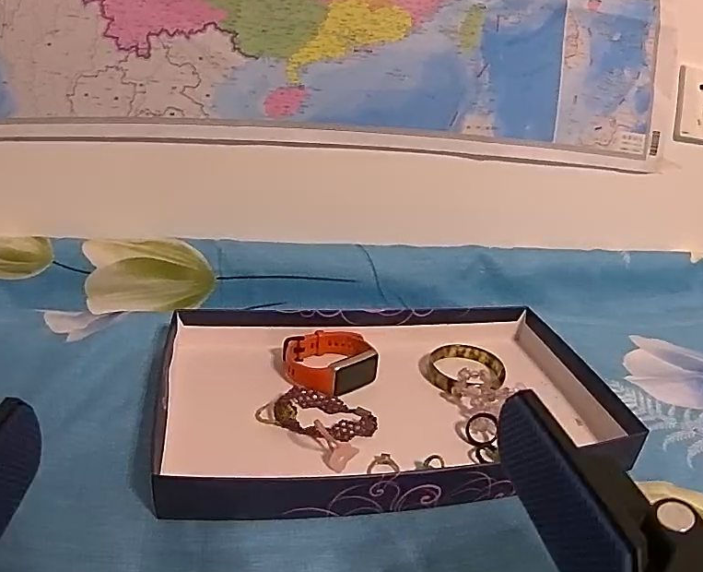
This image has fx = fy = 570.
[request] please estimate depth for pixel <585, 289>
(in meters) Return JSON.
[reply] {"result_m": 0.593}
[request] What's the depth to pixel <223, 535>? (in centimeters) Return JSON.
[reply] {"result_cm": 26.2}
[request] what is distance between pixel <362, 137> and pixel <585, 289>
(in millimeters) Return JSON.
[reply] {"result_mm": 299}
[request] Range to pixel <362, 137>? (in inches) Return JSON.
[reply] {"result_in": 20.0}
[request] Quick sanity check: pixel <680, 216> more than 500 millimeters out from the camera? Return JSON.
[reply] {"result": true}
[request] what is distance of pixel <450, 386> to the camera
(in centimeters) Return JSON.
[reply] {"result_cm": 40.3}
